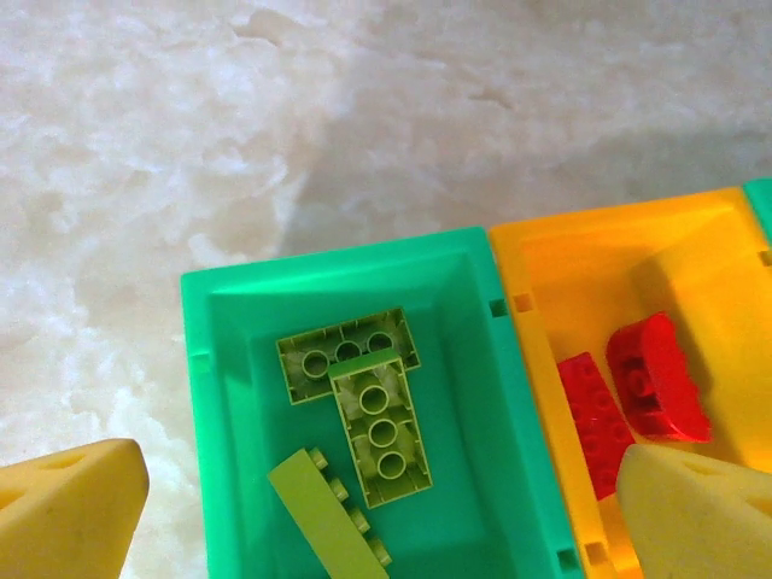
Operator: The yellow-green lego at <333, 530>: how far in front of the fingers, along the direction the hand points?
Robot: In the gripper's forward direction, the gap from the tips to the yellow-green lego at <333, 530> measures 63 mm.
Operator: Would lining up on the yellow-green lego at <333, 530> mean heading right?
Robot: no
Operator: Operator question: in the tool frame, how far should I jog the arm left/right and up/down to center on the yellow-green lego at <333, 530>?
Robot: Aligning the claw with the yellow-green lego at <333, 530> in the gripper frame takes 20 mm to the left and 101 mm down.
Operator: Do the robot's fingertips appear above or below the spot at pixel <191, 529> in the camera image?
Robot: In the camera image, the robot's fingertips are above the spot at pixel <191, 529>.
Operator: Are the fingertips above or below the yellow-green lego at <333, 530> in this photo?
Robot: The fingertips appear above the yellow-green lego at <333, 530> in the photo.
